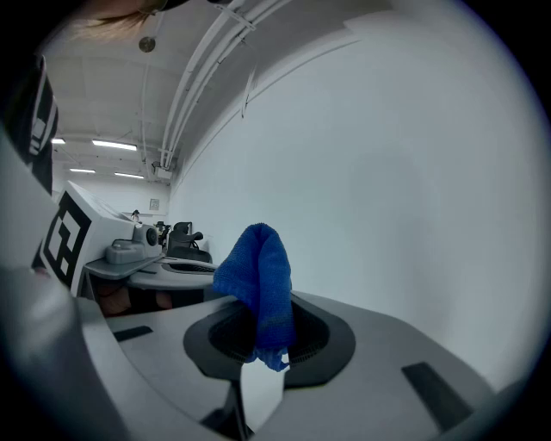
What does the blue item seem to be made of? It seems to be made of soft fabric, like a towel.
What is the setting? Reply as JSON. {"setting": "indoor room", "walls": "white", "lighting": "ceiling lights"}
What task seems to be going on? A gripper seems to be picking up or carrying a blue cloth.
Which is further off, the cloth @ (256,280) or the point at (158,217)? the point at (158,217)
